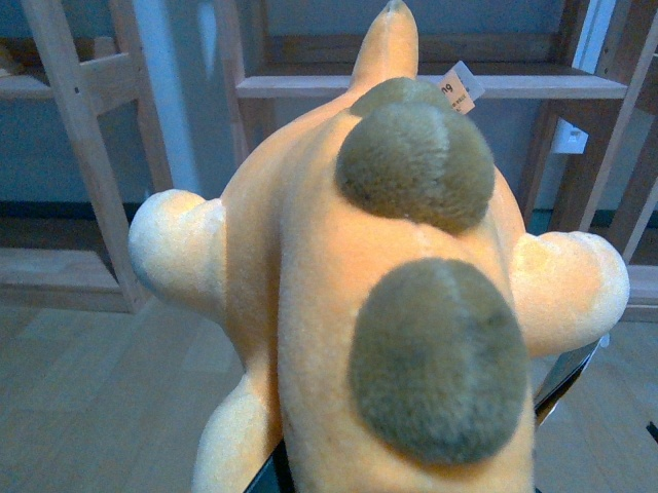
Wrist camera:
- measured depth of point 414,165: 0.057 m.
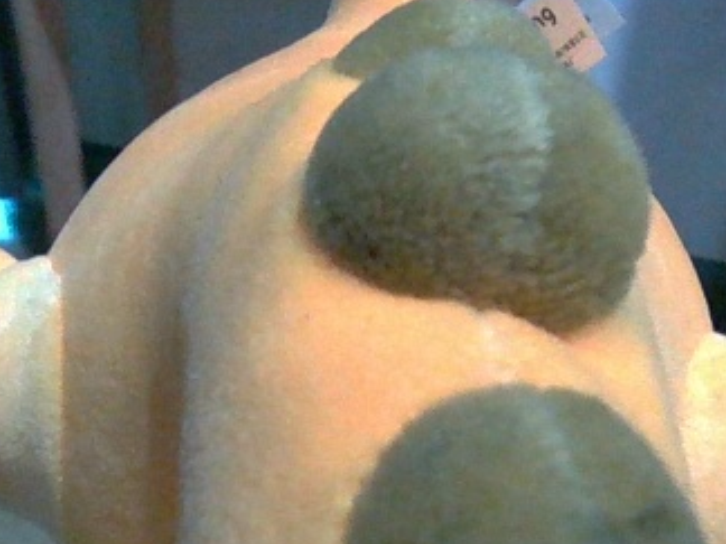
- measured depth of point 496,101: 0.063 m.
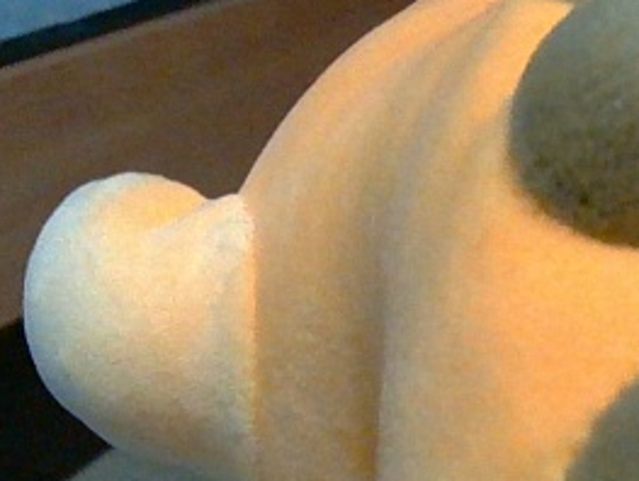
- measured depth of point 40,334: 0.150 m.
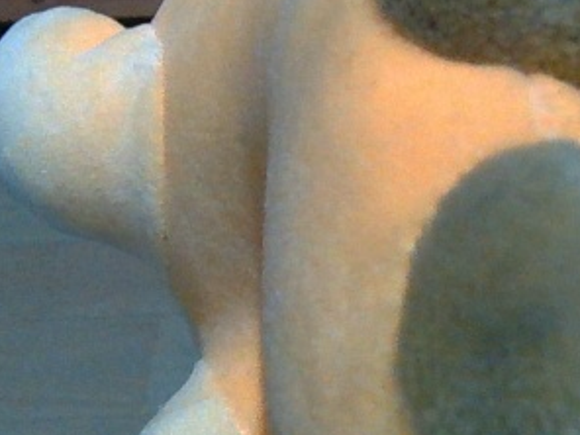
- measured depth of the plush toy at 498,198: 0.054 m.
